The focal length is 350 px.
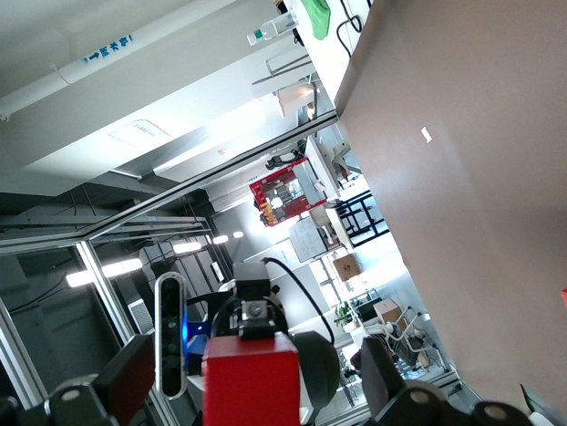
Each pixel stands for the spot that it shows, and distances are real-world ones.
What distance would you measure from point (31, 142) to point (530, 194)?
10.068 feet

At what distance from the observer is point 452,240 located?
84.6 cm

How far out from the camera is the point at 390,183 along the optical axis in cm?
113.1

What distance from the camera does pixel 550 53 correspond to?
37.8 cm

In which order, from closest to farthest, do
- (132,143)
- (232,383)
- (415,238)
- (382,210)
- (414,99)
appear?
(232,383) → (414,99) → (415,238) → (382,210) → (132,143)

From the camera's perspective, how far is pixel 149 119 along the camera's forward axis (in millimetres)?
2789

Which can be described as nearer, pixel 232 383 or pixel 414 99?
pixel 232 383

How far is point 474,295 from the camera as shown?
33.75 inches

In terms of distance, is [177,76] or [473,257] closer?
[473,257]

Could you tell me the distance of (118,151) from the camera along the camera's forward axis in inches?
121.11

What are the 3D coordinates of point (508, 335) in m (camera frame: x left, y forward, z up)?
(-0.496, 0.766, -0.270)

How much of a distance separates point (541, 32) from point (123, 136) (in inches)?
116.23

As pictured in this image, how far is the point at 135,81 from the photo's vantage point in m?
2.564

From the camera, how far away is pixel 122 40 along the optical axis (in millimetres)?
2507

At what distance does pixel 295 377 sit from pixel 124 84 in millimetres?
2820

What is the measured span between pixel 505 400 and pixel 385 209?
685 mm

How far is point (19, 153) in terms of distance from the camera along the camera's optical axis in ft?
8.473

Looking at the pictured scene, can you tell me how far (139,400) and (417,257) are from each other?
46.21 inches

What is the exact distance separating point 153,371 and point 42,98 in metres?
3.055

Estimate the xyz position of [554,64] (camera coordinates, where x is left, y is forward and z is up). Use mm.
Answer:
(-292, 377, 160)

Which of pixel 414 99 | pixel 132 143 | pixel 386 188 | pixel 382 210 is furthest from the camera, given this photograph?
pixel 132 143

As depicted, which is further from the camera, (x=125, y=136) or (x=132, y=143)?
(x=132, y=143)

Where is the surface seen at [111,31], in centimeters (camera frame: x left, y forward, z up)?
(126.6, 259.5, 133.7)
